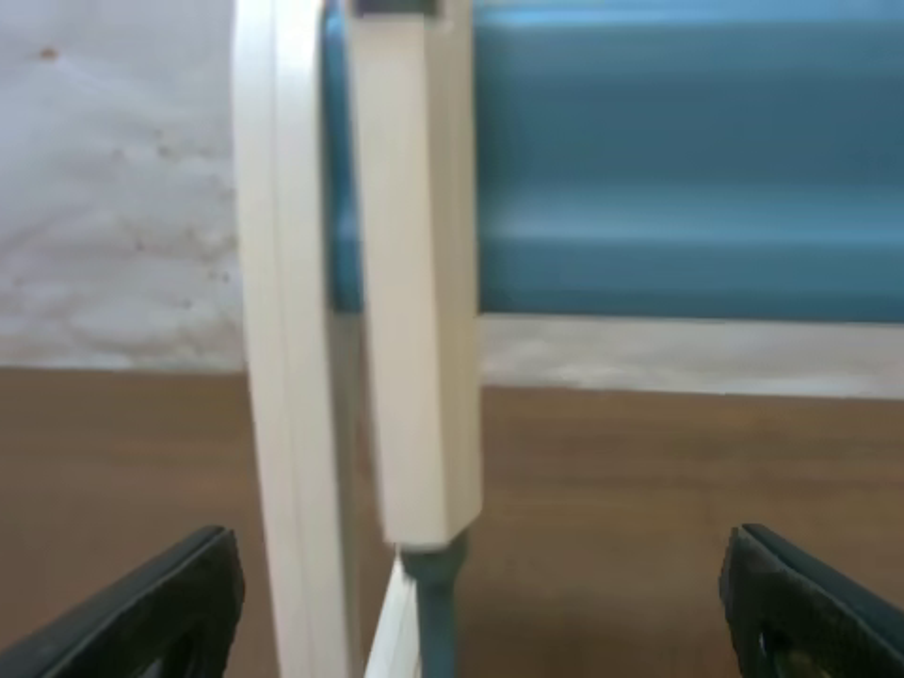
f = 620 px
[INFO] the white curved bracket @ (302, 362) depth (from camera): 15.4cm
